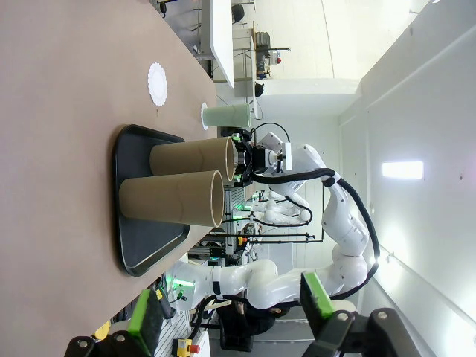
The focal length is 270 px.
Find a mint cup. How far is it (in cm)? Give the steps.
Location: (227, 114)
Endpoints: (227, 105), (229, 126)
Size in pixels = sqrt((229 - 227)^2 + (126 - 105)^2) = 21 px
True size: about 7.4 cm
Distance from the camera = focal length * true size / size in pixels = 270 * 7.4 / 21 = 95.1 cm
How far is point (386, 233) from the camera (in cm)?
304.7
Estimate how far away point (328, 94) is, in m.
3.78
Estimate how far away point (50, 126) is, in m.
0.25
